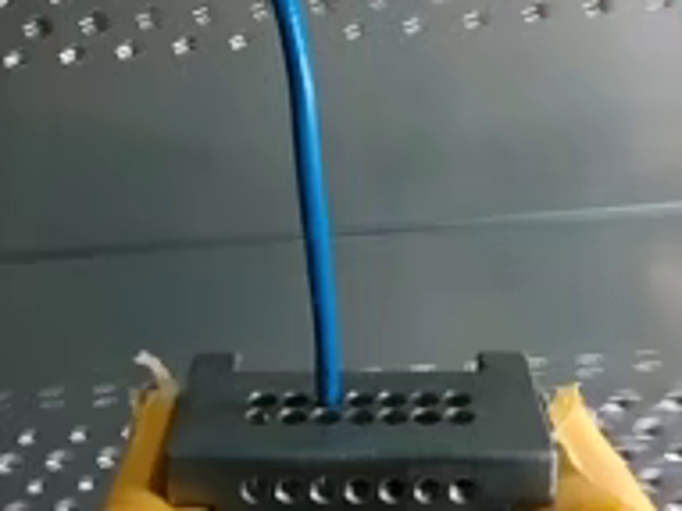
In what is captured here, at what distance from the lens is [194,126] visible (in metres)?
0.377

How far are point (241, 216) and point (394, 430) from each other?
274 mm

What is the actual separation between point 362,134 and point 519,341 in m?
0.093

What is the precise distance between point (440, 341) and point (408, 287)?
0.076 ft

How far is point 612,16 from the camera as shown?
1.177 feet

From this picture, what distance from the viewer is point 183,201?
38.3 centimetres

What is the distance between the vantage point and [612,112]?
36.5 cm

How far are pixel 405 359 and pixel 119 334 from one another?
106 mm

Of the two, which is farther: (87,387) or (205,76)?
(87,387)

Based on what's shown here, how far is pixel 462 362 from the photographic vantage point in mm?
388

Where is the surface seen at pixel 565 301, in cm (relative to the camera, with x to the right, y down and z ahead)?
(8.0, 1.6, 38.1)

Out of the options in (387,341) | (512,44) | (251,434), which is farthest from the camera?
(387,341)

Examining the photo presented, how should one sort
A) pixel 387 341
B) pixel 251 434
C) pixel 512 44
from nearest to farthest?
1. pixel 251 434
2. pixel 512 44
3. pixel 387 341

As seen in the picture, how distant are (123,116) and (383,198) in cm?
9.6

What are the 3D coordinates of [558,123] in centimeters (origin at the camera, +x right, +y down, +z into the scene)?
(7.4, -4.5, 36.8)

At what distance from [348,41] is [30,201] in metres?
0.128

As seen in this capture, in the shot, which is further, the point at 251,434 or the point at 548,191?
the point at 548,191

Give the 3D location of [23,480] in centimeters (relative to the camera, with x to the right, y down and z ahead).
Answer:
(-12.2, 8.6, 41.1)

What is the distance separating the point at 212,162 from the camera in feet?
1.244

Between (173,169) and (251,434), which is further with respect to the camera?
(173,169)

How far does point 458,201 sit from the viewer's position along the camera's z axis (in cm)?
37.6

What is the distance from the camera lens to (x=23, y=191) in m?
0.387

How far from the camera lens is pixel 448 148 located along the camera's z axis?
0.372 m
